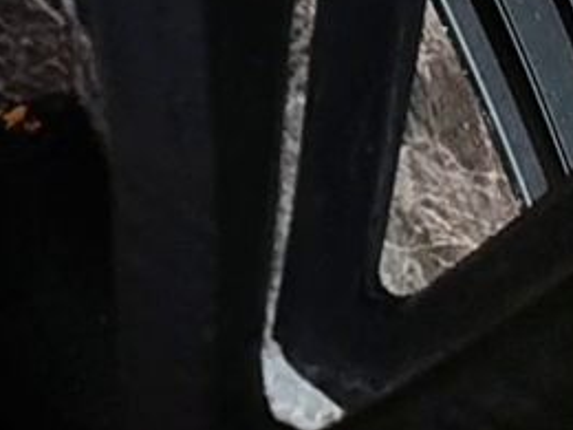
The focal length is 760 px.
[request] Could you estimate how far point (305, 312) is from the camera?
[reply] About 92 mm
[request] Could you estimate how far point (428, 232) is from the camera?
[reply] About 134 mm
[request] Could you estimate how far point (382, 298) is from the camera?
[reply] About 89 mm
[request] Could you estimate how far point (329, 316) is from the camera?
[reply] About 91 mm
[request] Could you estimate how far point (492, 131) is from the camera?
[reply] About 147 mm
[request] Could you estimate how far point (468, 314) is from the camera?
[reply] About 84 mm
